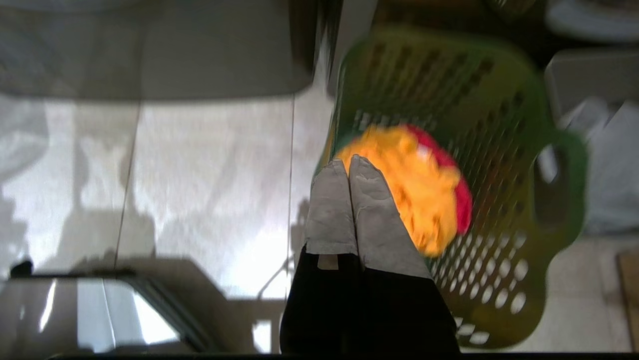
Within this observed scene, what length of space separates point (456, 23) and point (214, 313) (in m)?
0.639

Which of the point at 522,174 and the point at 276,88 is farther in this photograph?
the point at 276,88

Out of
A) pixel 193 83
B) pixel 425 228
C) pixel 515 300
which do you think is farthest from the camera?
pixel 193 83

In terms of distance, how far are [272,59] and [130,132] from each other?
0.359 metres

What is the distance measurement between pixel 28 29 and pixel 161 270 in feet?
1.445

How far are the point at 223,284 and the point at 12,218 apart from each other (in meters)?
0.439

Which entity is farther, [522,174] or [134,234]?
[134,234]

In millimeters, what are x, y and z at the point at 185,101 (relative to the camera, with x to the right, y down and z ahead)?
(-296, -171, 698)

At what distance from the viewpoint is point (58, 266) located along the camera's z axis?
24.28 inches

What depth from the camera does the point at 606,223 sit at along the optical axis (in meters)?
0.525

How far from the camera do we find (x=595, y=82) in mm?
526

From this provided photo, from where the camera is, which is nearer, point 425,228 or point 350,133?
point 425,228

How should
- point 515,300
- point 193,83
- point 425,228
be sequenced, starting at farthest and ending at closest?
point 193,83 → point 425,228 → point 515,300

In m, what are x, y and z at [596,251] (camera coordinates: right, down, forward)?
(0.597, 0.156, 0.692)

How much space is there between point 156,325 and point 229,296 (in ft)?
0.802

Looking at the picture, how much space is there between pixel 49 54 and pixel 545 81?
2.488 ft

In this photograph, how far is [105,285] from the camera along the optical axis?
38.3cm

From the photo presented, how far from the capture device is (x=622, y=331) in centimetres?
65.5

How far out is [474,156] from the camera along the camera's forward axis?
1.797 feet

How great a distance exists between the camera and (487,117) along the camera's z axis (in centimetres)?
52.0

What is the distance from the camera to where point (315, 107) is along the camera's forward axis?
2.392 feet

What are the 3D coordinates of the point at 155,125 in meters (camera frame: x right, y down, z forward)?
(-0.360, -0.117, 0.694)

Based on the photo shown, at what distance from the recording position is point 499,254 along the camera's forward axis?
44.7cm
